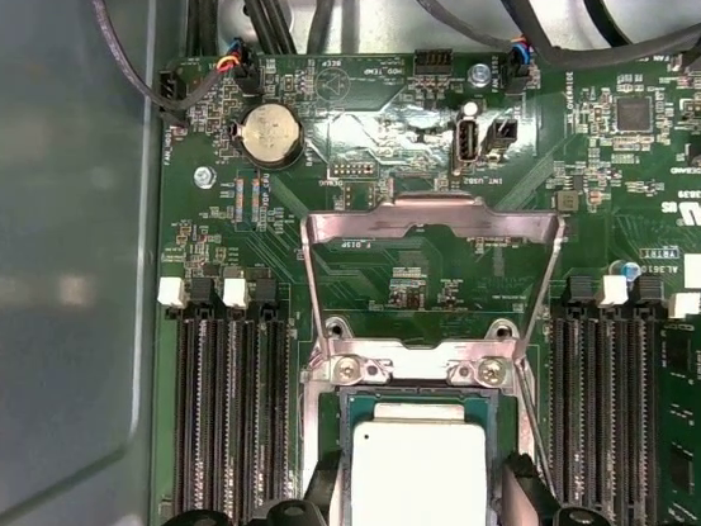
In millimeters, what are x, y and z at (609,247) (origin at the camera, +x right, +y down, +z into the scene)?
(86, -5, 163)

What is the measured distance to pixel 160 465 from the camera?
168 mm

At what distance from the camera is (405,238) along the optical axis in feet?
0.56

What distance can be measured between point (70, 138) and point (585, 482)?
0.18 metres

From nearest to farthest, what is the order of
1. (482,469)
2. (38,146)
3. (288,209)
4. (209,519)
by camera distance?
(209,519) → (38,146) → (482,469) → (288,209)

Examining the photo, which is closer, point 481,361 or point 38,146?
point 38,146

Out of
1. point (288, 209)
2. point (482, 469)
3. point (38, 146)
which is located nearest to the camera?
point (38, 146)

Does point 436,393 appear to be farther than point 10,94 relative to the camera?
Yes

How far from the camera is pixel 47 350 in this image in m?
0.12

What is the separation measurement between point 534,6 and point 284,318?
14.7cm

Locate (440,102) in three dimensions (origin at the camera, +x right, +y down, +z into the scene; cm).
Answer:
(3.1, -5.5, 17.2)

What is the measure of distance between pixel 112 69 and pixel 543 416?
0.565 feet

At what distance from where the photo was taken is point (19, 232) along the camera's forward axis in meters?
0.12

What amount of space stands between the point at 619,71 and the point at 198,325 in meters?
0.17

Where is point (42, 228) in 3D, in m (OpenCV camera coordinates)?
(-0.075, -0.008, 0.124)

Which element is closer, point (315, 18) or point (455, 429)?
point (455, 429)

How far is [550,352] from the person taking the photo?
0.528 feet

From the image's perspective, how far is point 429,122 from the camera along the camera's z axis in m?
0.17

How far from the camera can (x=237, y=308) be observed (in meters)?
0.16

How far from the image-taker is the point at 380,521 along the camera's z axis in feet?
0.51

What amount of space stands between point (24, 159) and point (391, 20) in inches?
5.30

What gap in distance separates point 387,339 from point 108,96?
0.371ft

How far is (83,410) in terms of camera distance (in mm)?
139
